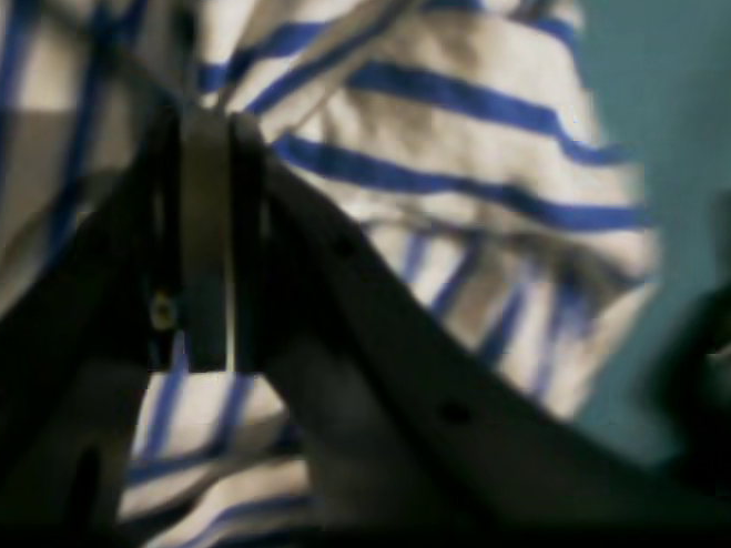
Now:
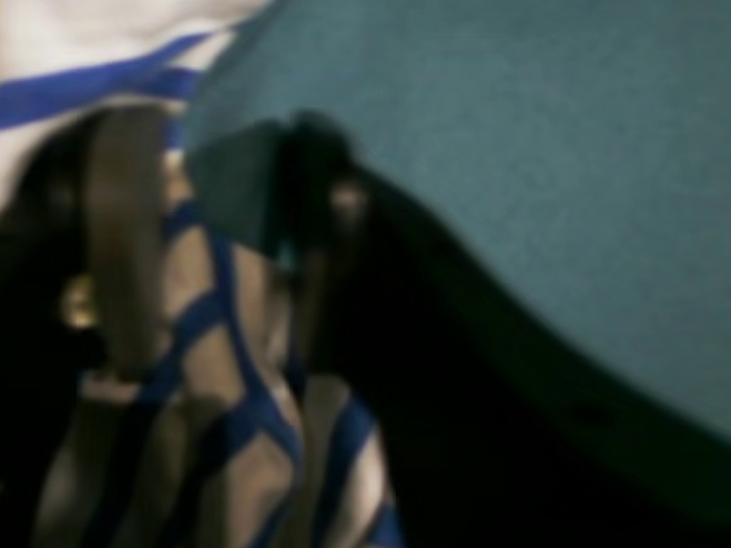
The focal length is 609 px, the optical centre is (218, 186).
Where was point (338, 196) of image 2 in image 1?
moved
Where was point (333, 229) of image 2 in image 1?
moved
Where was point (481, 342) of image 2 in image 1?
on the gripper
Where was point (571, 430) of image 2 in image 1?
on the gripper
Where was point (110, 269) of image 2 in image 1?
moved
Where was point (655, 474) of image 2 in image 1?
on the gripper
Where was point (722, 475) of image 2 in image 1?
on the gripper
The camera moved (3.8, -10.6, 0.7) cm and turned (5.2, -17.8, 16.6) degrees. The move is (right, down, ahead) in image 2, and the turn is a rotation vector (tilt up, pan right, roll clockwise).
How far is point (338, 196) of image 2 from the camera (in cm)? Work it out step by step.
Same point in image 1: it moved, so can't triangulate
Estimated depth ≈ 8.7 cm
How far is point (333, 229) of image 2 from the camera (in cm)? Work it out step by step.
Same point in image 1: it moved, so can't triangulate
Estimated depth ≈ 8.6 cm
